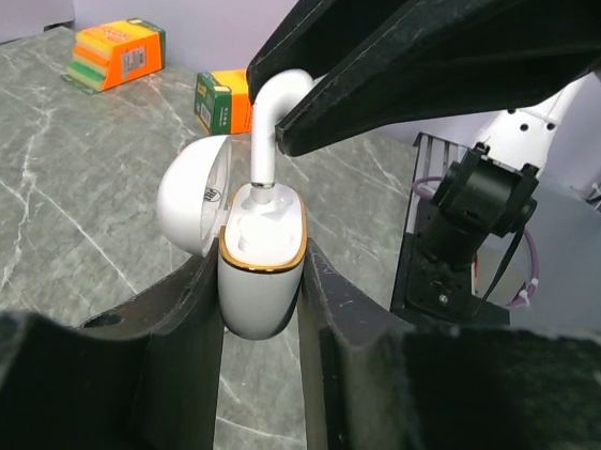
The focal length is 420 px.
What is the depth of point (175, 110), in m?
0.646
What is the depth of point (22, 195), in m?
0.455
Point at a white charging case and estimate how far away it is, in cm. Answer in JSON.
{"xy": [263, 236], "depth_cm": 11.2}
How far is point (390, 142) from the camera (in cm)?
69.7
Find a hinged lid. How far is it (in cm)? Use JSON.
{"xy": [191, 194], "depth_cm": 11.5}
